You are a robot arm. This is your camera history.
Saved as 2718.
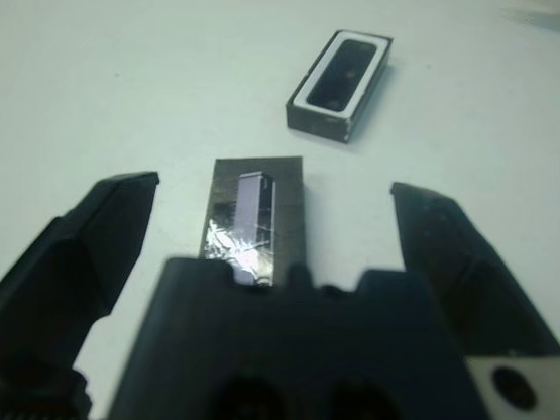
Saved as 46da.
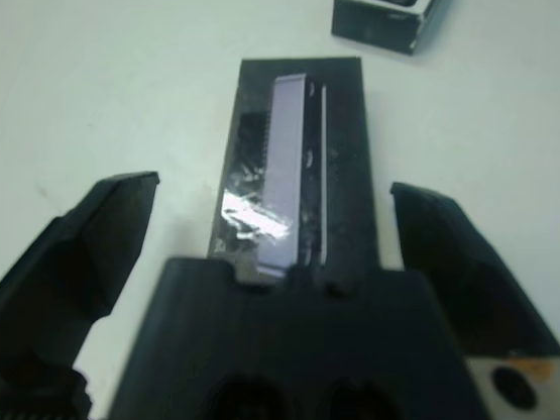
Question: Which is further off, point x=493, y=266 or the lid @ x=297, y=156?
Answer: The lid @ x=297, y=156, it's more distant.

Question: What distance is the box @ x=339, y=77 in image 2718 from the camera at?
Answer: Close to 22.2 centimeters.

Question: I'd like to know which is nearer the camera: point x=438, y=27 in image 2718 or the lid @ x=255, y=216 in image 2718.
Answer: The nearer one is the lid @ x=255, y=216 in image 2718.

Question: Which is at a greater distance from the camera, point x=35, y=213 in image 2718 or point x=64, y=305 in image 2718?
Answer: That's point x=35, y=213 in image 2718.

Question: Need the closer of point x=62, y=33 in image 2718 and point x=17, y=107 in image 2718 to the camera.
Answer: The nearer one is point x=17, y=107 in image 2718.

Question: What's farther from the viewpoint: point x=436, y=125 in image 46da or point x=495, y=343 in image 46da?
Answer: Point x=436, y=125 in image 46da, by depth.

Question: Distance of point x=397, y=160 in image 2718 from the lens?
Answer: Estimated at 20.2 centimeters.

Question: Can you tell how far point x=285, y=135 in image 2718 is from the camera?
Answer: It's 22.2 centimeters away.

